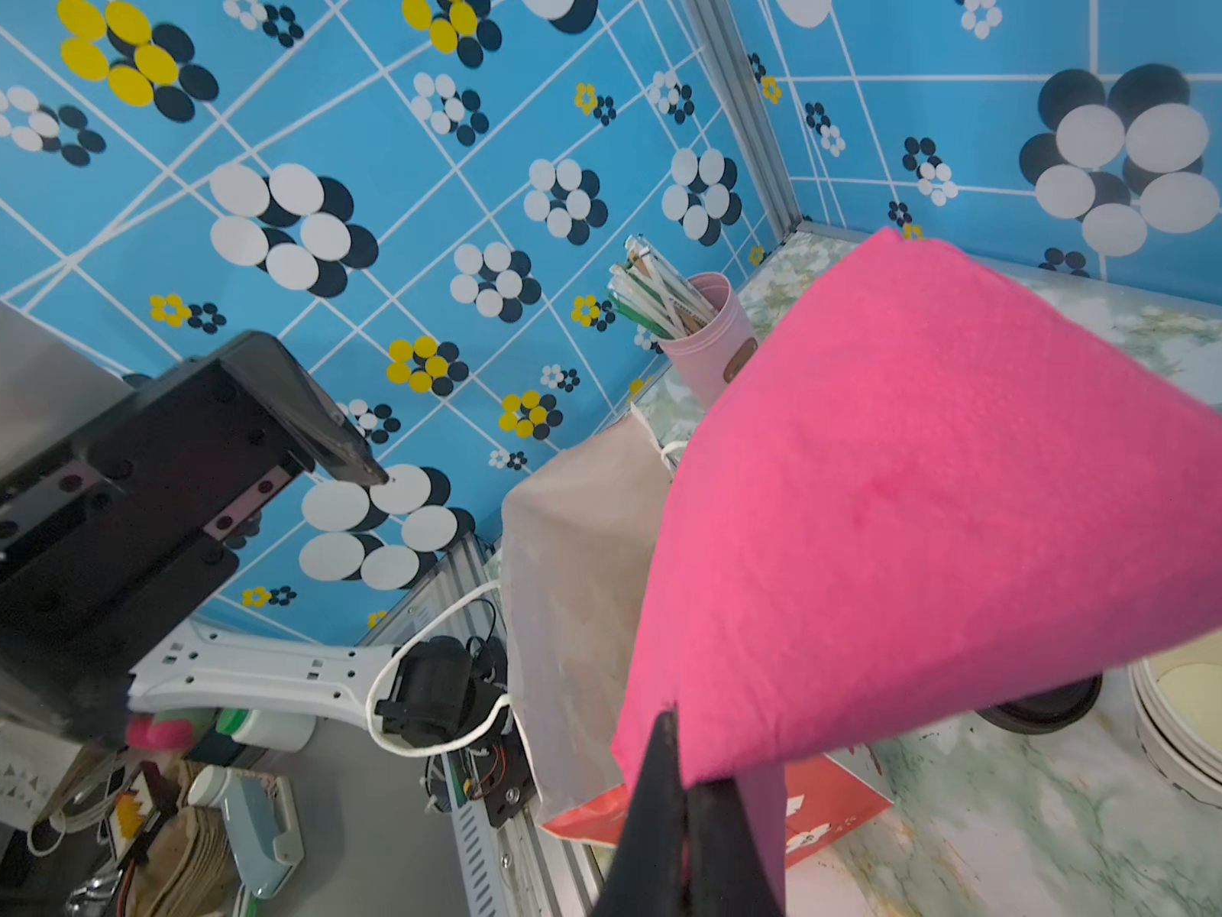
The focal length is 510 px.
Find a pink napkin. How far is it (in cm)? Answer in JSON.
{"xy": [964, 513], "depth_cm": 7.9}
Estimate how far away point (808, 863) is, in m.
0.38
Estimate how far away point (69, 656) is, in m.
0.17
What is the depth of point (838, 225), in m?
0.81
